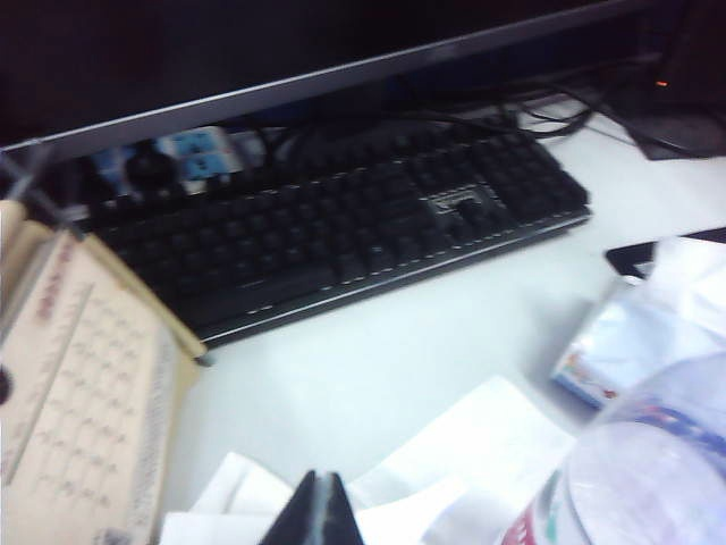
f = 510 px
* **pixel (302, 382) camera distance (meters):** 0.348
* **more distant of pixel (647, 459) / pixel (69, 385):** pixel (69, 385)
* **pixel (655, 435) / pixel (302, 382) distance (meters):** 0.230
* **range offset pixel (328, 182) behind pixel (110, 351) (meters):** 0.162
